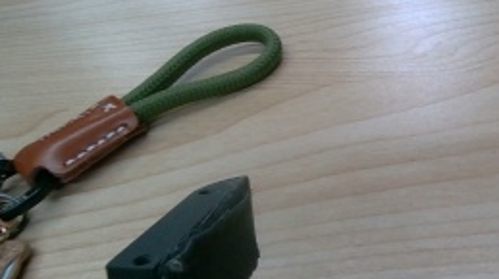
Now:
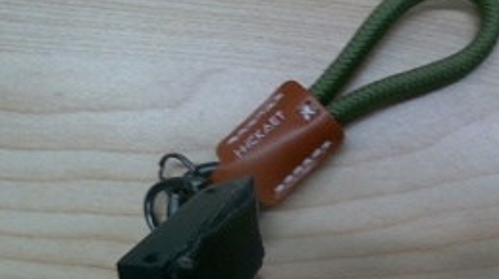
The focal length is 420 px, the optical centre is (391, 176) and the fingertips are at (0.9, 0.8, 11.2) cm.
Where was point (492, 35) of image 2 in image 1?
[272, 55]
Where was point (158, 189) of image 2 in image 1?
out of view
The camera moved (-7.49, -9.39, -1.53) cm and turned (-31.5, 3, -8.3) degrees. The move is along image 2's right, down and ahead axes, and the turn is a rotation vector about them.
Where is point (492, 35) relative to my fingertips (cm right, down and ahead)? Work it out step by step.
Match in image 1: (272, 55)
Lens distortion: small
With the camera's turn undone = (272, 55) rotated by (31.5, -3, 8.3) degrees = (238, -321)
Disparity in y = -321 − 35 = -356 px
Pixels from centre = -321 − 176 = -497 px
Depth = (focal length × move down − pixels from centre × move ahead) ÷ disparity = (420 × (-9.39) − (-497) × (-1.53)) ÷ (-356) = (-3943.8 − 760.41) ÷ (-356) = -4704.21 ÷ (-356) = 13.2 cm
Right of the camera = (x − centre x) × depth ÷ focal length = (492 − 391) × 13.2 ÷ 420 = 3.2 cm
Down from the camera = (y − centre y) × depth ÷ focal length = (35 − 176) × 13.2 ÷ 420 = -4.4 cm
Offset = (right, down, depth) − fingertips = (3.2, -4.4, 13.2) − (0.9, 0.8, 11.2) = (2.3, -5.2, 2.0) cm
Between the fingers? no
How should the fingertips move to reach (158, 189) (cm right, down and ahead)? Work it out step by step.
Match in image 1: out of view, so can't triangulate
Depth by eye ≈ 12.2 cm
Right of the camera = (x − centre x) × depth ÷ focal length = (158 − 391) × 12.2 ÷ 420 = -6.8 cm
Down from the camera = (y − centre y) × depth ÷ focal length = (189 − 176) × 12.2 ÷ 420 = 0.4 cm
Offset = (right, down, depth) − fingertips = (-6.8, 0.4, 12.2) − (0.9, 0.8, 11.2) = (-7.7, -0.4, 1.0) cm
Between the fingers? no
